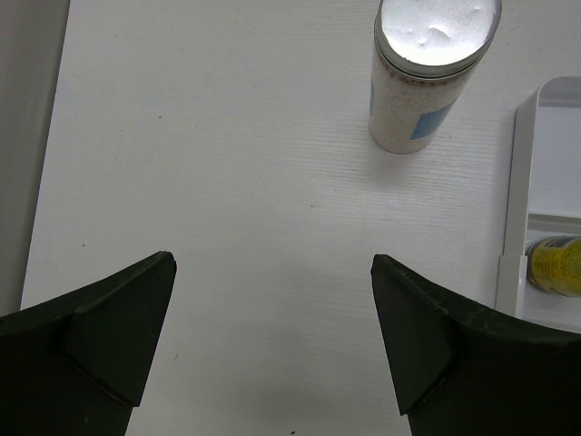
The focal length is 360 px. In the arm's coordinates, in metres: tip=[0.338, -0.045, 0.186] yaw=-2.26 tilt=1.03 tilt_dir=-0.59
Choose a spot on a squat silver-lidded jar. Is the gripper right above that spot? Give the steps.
Squat silver-lidded jar: pixel (430, 41)
Where the gripper would land: (311, 266)
Error right in the image ≈ 0.074 m
Error up in the image ≈ 0.105 m
Image right, in the arm's axes = (cos(yaw), sin(yaw)) = (cos(-2.26), sin(-2.26)) = (-0.636, -0.772)
Image up, in the arm's axes = (-sin(yaw), cos(yaw)) = (0.772, -0.636)
Move = error right × image right + error up × image up = 0.074 × (-0.636, -0.772) + 0.105 × (0.772, -0.636) = (0.034, -0.124) m
Goal = tip + move = (0.338, -0.045) + (0.034, -0.124) = (0.372, -0.169) m
Distance to move = √(0.034² + (-0.124)²) = 0.129 m
Lined up (within 0.02 m)? 0.129 ≥ 0.02, so no
